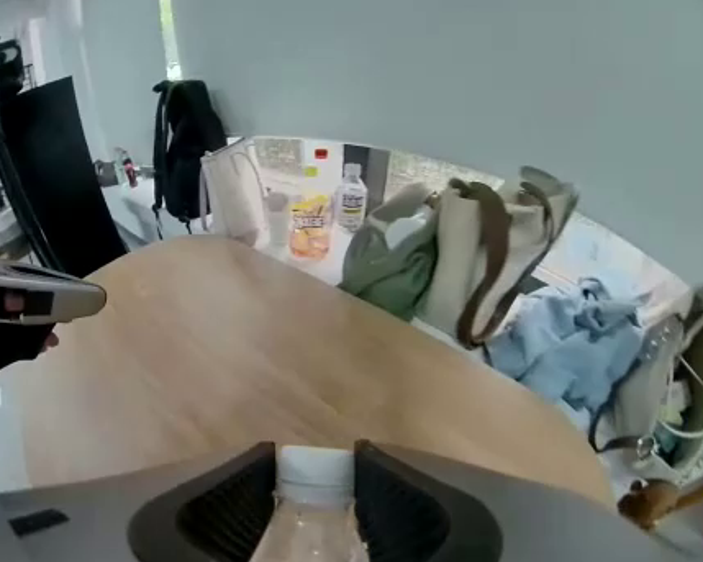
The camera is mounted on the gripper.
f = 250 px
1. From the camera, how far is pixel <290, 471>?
about 80 millimetres
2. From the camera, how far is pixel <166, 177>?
about 710 millimetres
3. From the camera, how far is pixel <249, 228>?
about 594 millimetres
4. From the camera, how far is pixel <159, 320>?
about 302 millimetres
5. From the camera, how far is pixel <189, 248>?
about 476 millimetres
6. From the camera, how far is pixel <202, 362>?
about 255 millimetres
